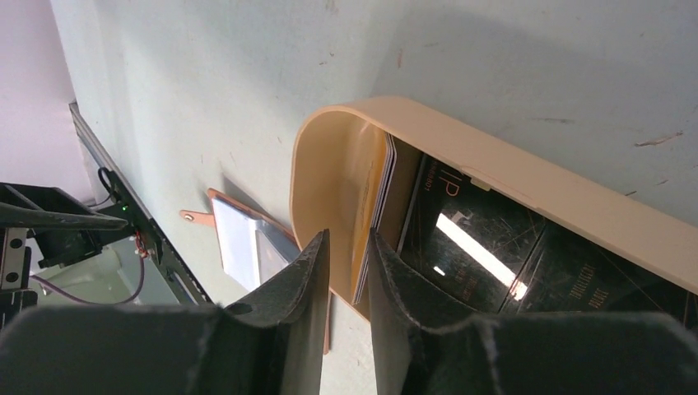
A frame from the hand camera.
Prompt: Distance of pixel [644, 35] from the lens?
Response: 0.105 m

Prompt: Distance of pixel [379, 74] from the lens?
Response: 0.176 m

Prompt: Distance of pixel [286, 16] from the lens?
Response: 0.208 m

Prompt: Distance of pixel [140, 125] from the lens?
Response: 0.463 m

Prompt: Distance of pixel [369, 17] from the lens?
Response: 0.169 m

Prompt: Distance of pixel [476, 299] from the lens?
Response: 0.152 m

